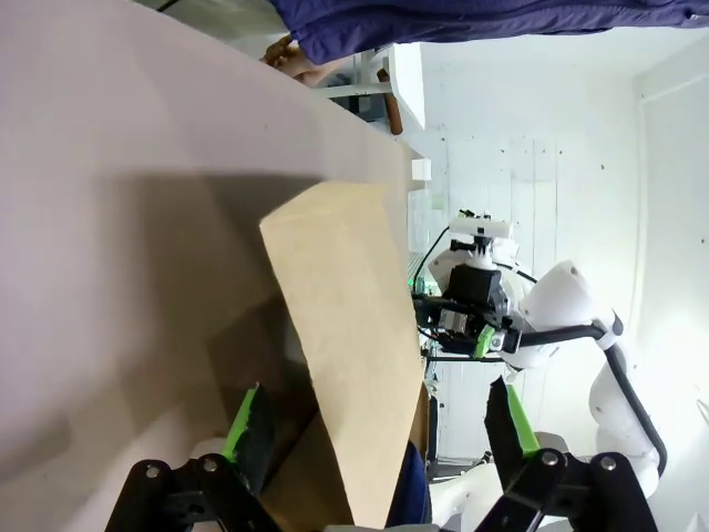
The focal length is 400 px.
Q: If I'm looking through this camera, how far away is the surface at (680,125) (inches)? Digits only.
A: 78.3
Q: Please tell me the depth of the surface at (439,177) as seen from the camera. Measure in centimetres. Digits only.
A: 306.2
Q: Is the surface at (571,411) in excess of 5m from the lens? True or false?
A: False
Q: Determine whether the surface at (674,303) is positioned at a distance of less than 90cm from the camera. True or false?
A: False
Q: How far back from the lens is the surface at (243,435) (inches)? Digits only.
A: 4.3
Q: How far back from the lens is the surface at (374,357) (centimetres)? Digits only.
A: 21.8
